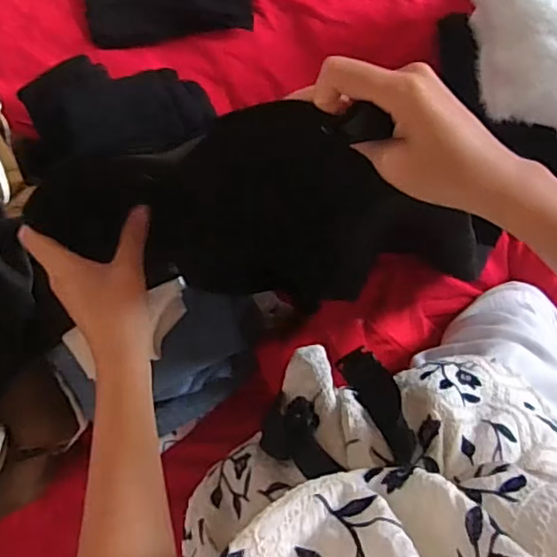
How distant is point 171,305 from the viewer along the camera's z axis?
608mm

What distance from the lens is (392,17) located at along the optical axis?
87.6 cm

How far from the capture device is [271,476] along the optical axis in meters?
0.45

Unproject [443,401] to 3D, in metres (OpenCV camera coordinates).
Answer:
(0.121, 0.086, 0.421)

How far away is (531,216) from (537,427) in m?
0.20

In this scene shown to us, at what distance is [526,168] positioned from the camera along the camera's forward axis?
0.29m

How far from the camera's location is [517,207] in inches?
11.12

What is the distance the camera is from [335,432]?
1.424 ft

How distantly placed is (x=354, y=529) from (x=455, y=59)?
76.0 centimetres

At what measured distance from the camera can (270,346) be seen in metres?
0.71

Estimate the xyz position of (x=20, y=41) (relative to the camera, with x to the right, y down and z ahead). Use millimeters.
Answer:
(-392, -368, 872)

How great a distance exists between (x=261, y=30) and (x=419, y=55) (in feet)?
0.83

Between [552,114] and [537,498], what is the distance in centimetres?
65.0

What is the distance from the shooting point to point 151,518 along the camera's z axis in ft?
1.28

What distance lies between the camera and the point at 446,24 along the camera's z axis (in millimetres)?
857

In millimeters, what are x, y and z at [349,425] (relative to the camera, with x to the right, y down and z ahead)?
(53, 103, 426)
